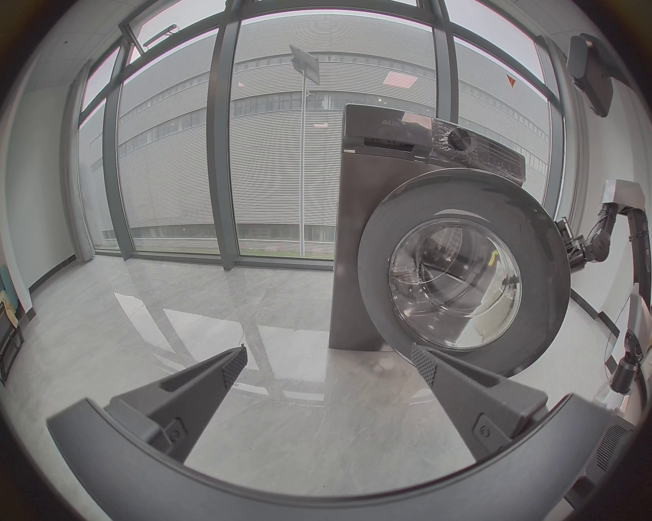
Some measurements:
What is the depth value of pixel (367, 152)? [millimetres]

369

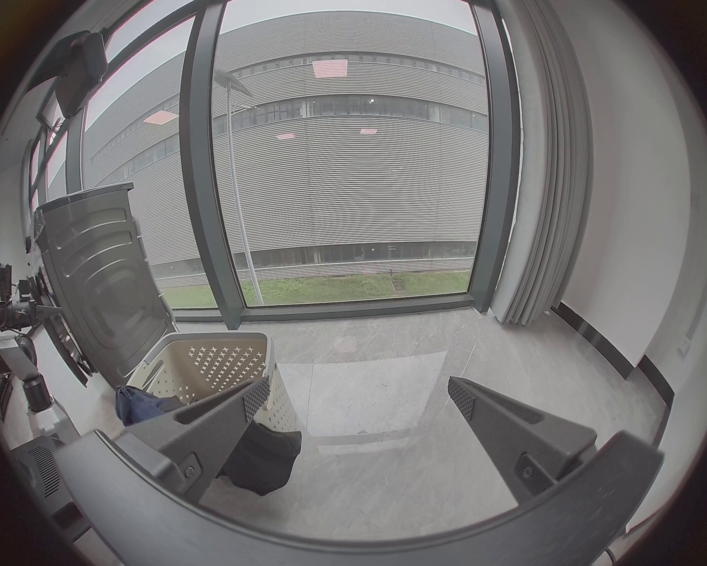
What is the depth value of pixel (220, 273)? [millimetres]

840

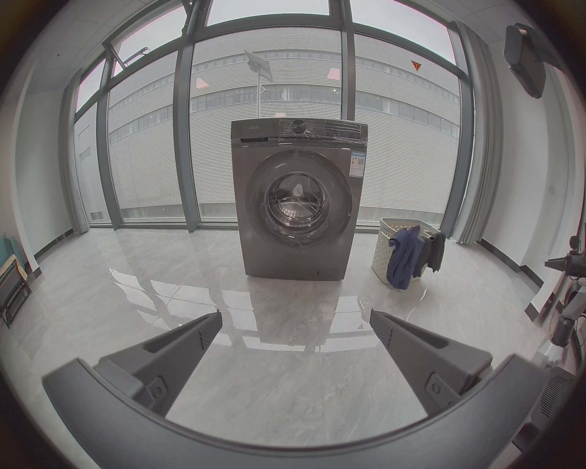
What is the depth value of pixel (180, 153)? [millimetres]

1151

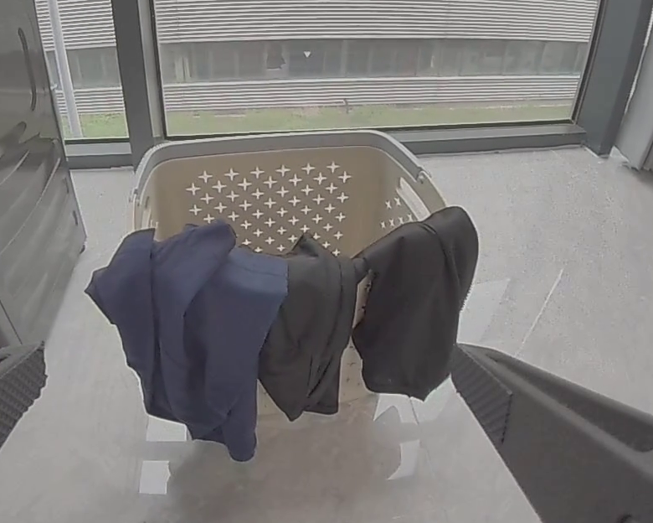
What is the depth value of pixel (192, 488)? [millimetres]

584

